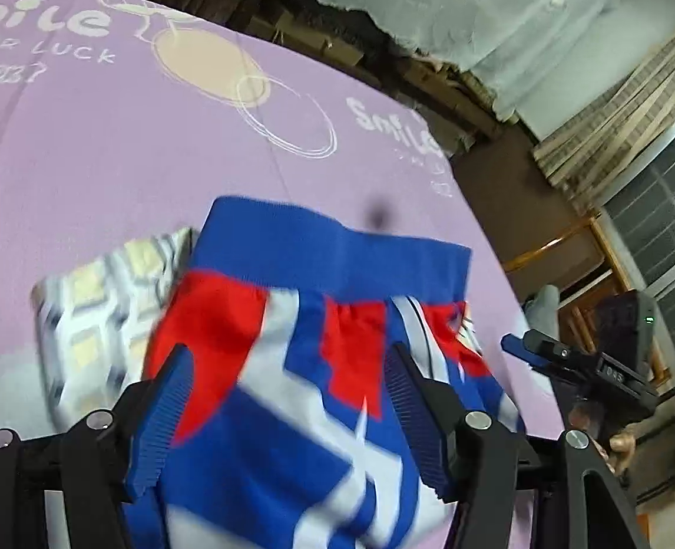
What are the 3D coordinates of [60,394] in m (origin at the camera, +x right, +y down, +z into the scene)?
(-0.113, 0.053, 0.113)

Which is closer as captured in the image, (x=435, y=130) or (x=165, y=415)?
(x=165, y=415)

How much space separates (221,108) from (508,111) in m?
1.52

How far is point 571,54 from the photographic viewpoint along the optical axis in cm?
118.7

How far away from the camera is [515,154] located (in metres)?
1.50

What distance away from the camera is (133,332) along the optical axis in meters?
0.15

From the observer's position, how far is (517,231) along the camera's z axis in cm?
147.8

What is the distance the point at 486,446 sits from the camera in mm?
70

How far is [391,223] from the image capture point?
41.1cm

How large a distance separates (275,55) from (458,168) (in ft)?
4.71

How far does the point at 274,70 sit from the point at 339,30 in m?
0.78

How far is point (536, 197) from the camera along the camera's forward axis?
1426mm

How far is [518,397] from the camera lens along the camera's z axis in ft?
1.32

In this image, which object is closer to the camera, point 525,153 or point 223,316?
point 223,316

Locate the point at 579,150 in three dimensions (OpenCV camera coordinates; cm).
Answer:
(104.5, -49.4, 121.3)

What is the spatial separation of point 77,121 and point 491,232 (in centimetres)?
163.6

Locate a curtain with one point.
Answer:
(629, 114)

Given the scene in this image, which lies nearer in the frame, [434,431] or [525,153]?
[434,431]
